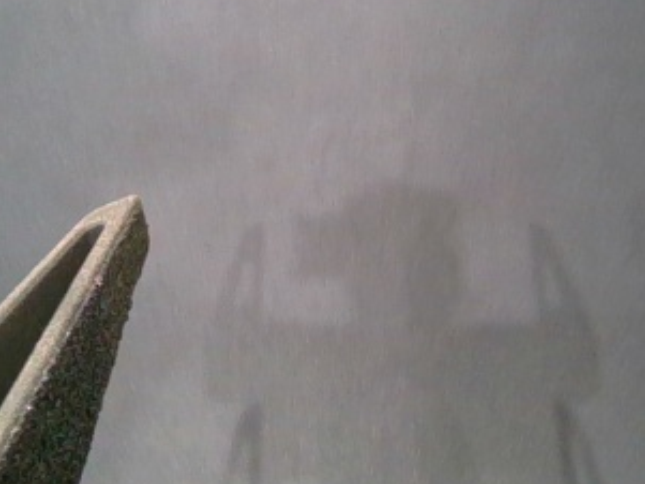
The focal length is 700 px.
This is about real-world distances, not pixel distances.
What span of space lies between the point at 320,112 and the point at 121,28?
9.5cm

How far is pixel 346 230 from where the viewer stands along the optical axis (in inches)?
10.02

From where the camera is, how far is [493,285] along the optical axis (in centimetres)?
24.3

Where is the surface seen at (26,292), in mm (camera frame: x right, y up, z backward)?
(-41, -7, -98)

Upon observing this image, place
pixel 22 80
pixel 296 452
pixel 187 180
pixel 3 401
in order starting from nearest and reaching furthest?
pixel 3 401 → pixel 296 452 → pixel 187 180 → pixel 22 80

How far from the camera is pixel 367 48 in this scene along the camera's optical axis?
0.286 meters

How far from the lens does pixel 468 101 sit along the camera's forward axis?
274 millimetres

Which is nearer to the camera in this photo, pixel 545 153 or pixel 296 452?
pixel 296 452

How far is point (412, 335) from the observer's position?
238 mm

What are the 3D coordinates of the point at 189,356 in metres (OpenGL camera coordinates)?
(-0.045, -0.039, -0.239)

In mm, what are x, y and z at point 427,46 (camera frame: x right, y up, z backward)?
(43, 81, -285)

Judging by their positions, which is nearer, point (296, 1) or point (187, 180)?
point (187, 180)

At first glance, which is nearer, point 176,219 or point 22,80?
point 176,219

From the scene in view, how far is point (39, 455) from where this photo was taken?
82 millimetres

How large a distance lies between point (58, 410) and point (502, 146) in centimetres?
21.2

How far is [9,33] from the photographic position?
11.82 inches

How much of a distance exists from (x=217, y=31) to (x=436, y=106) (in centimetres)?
9.7

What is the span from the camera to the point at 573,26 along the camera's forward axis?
28.5 cm

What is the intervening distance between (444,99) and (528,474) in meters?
0.143

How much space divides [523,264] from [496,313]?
0.021 meters

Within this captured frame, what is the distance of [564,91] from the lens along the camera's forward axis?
0.273 m

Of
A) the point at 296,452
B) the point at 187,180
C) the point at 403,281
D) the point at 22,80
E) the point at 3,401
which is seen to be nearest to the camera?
the point at 3,401

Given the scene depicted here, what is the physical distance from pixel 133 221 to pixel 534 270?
0.541ft
